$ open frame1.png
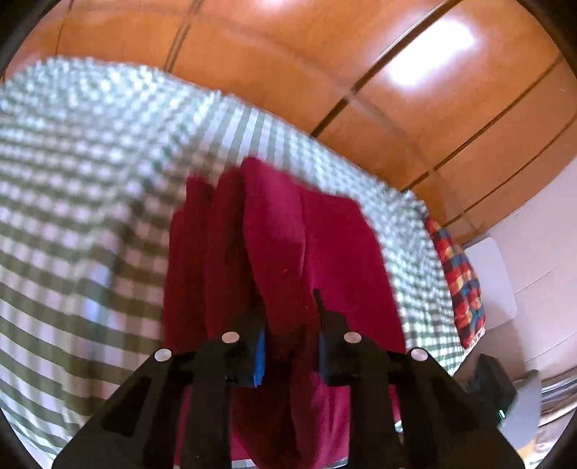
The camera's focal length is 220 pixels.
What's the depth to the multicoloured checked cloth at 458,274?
541 millimetres

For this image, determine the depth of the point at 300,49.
331 millimetres

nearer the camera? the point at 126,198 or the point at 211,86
the point at 126,198

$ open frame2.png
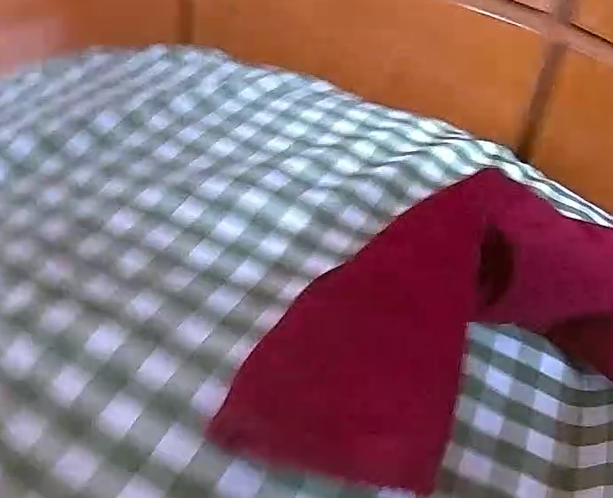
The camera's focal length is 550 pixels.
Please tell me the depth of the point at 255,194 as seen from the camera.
355 millimetres

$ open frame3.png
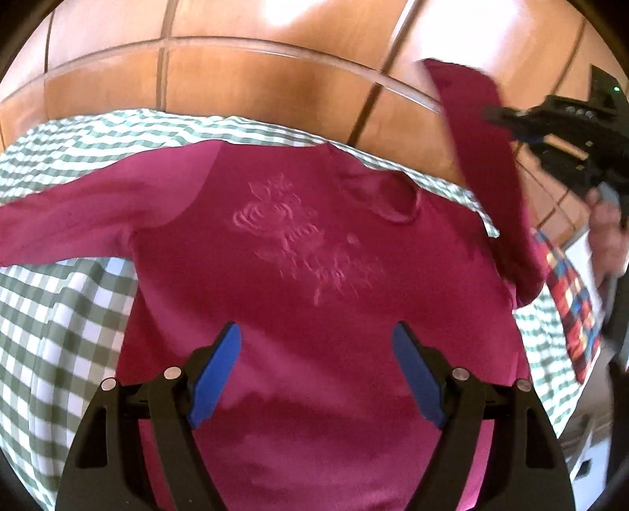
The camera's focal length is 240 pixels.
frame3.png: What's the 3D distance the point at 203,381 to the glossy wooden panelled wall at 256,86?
442 millimetres

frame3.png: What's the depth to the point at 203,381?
68 millimetres

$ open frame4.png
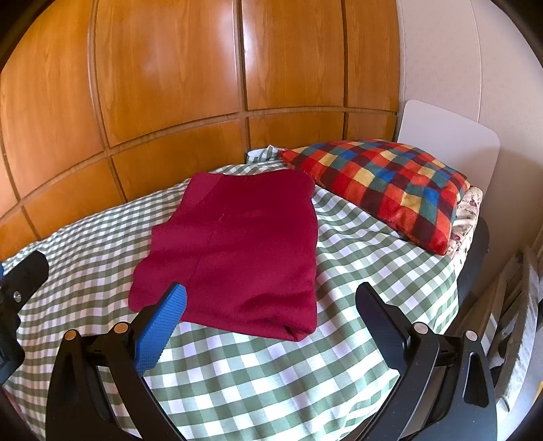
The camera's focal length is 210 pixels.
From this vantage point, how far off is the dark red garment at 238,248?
213 millimetres

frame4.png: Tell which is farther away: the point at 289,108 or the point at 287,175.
the point at 289,108

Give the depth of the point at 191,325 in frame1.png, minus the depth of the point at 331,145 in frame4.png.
-353 millimetres

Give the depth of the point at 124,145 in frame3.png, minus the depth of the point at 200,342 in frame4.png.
56 millimetres

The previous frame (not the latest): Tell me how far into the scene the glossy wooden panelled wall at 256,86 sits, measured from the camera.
342 millimetres

